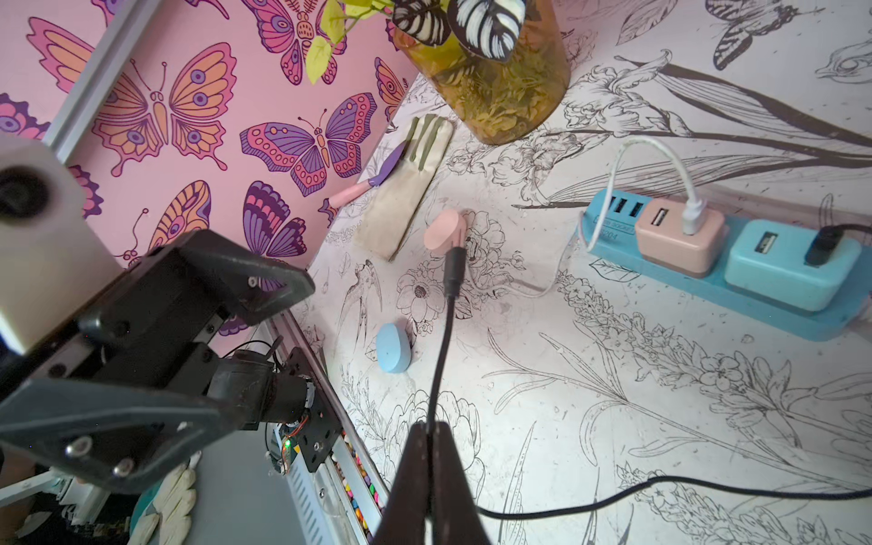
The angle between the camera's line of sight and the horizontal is 45 deg.
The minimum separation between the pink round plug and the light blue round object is 3.9 inches.
